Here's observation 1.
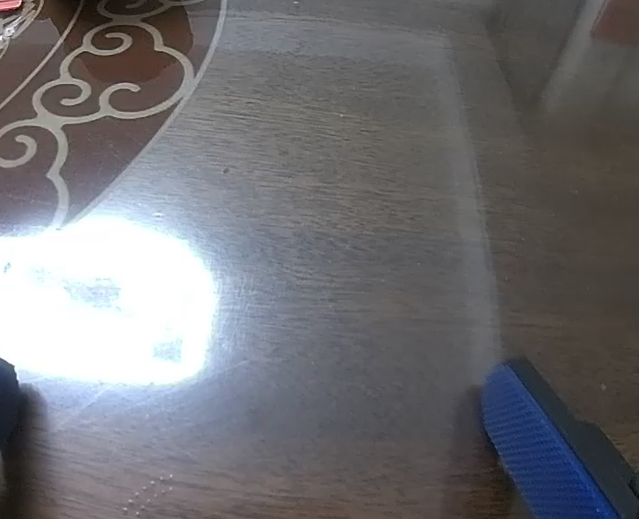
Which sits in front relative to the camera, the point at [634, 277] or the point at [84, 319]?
the point at [84, 319]
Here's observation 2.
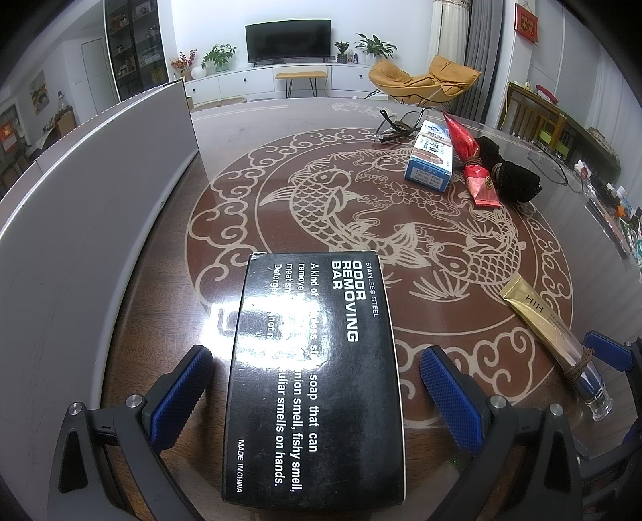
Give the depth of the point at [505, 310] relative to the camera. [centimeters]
approximately 12.6cm
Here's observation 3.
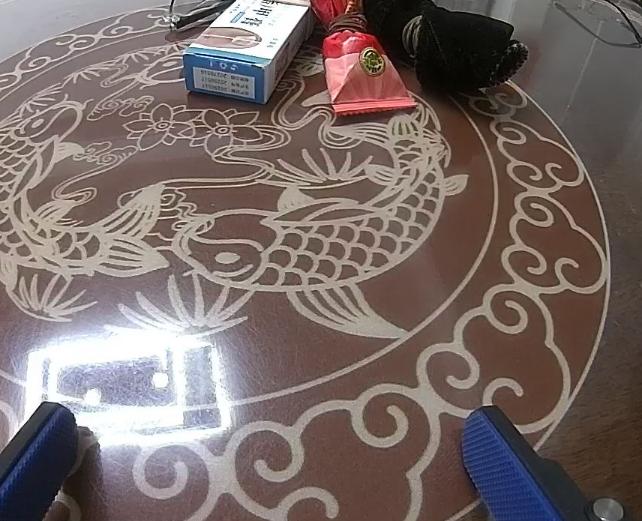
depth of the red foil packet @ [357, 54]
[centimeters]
approximately 19.1cm
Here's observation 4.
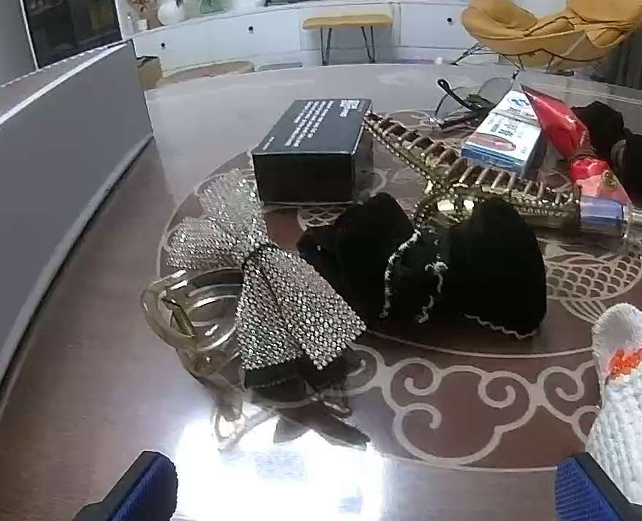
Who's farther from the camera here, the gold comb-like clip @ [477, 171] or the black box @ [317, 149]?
the black box
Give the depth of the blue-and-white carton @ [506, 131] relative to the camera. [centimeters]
approximately 28.0cm
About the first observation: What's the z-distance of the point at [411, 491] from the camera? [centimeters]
approximately 10.7cm
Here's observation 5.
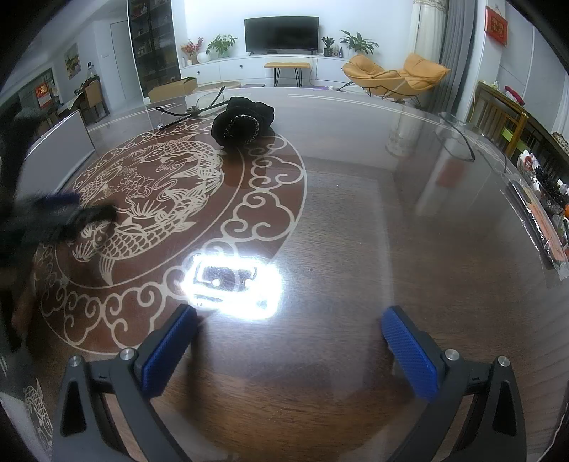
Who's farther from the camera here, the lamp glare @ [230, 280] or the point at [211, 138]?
the point at [211, 138]
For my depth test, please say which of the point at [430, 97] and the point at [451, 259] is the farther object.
the point at [430, 97]
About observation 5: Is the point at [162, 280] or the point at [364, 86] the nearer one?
the point at [162, 280]
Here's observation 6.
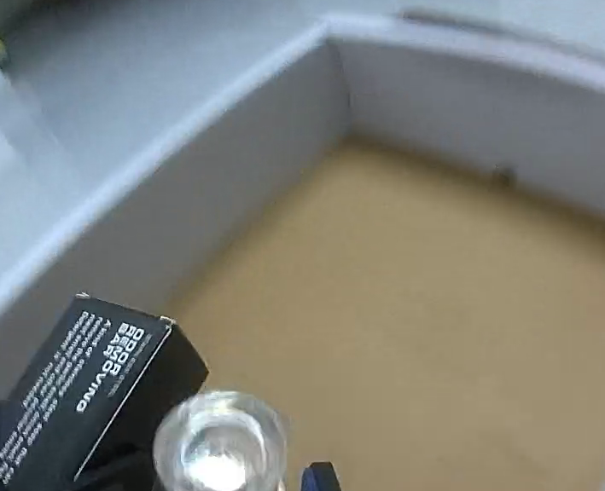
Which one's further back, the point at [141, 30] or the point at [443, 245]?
the point at [141, 30]
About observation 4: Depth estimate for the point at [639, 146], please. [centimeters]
approximately 24.0cm
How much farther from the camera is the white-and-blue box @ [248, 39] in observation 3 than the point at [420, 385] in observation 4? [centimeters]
3.7cm
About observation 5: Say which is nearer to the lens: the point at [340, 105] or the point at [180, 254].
the point at [180, 254]
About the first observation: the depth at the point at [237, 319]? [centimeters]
approximately 12.3cm
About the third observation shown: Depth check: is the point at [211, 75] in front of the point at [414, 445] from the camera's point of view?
no
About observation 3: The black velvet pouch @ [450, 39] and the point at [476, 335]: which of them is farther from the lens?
the black velvet pouch @ [450, 39]
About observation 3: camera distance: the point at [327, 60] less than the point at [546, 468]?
no
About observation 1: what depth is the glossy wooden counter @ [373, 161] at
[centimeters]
approximately 15.0cm
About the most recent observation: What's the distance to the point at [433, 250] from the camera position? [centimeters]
approximately 30.8cm
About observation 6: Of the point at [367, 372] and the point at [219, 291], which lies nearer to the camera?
the point at [367, 372]
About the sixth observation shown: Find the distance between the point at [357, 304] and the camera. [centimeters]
approximately 29.4cm
